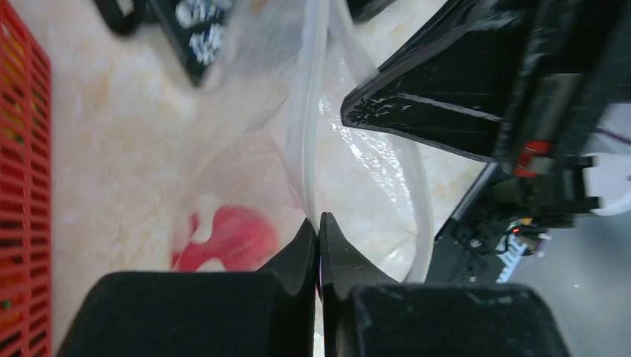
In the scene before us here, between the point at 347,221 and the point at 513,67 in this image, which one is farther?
the point at 347,221

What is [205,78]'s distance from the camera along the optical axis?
38.3 cm

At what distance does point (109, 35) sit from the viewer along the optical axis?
395 mm

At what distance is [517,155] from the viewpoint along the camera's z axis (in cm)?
13.0

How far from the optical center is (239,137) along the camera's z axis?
41.0 cm

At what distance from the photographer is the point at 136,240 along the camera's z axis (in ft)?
1.206

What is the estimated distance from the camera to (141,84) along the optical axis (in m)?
0.396

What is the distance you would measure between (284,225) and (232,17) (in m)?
0.265

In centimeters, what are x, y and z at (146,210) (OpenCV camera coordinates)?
(-20.5, 3.8, 37.5)

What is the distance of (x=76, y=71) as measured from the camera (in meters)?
0.379

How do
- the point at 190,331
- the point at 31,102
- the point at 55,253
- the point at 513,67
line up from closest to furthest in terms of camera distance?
1. the point at 190,331
2. the point at 513,67
3. the point at 31,102
4. the point at 55,253

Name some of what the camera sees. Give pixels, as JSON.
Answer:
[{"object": "zipper", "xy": [311, 111]}]

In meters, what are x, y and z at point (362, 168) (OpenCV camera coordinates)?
(0.058, -0.014, 0.457)

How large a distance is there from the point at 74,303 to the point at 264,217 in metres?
0.221

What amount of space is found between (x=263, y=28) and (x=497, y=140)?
355 mm

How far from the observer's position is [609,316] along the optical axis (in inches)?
20.61

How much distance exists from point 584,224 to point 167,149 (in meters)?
0.663

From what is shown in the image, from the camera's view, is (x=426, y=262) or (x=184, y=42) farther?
(x=426, y=262)
